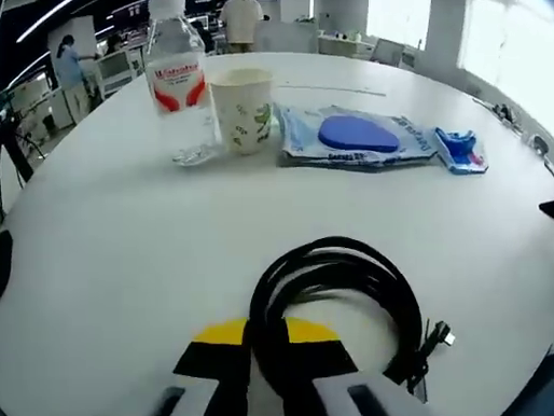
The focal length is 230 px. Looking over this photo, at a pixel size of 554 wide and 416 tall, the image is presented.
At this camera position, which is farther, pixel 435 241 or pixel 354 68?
pixel 354 68

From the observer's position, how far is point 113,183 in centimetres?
20.6

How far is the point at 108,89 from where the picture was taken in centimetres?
190.6

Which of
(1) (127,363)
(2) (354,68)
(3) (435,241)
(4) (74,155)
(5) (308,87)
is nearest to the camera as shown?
(1) (127,363)

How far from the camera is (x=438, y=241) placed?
16.4cm

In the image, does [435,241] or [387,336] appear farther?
[435,241]

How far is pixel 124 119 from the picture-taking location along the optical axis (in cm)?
34.0

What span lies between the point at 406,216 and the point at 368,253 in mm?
72

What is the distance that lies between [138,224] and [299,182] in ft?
0.485

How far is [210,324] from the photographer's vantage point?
0.118 meters

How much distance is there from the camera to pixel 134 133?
11.40 inches

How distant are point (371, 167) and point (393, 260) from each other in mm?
114

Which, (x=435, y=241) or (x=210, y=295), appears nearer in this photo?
(x=210, y=295)

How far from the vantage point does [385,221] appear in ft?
0.583

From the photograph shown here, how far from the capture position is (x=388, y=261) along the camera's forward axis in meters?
0.139

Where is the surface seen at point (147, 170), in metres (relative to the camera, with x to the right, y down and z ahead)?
(-0.142, -0.043, 0.220)

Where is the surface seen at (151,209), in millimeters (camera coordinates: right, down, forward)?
(-111, 0, 180)

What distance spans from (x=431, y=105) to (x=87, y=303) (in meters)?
0.750

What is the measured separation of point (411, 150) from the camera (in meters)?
0.246

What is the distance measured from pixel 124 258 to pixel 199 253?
0.064 m

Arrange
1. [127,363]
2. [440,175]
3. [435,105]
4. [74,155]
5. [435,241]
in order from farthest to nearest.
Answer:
[435,105] → [74,155] → [440,175] → [435,241] → [127,363]

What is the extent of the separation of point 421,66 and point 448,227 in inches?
62.08

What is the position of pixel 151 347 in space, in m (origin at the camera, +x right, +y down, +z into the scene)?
(-0.075, 0.084, 0.103)
